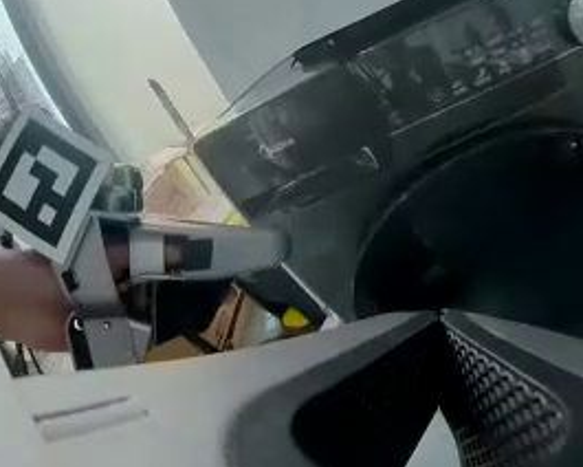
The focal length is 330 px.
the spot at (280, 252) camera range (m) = 0.247
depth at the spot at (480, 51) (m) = 0.262
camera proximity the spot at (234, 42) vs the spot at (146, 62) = spot at (234, 42)
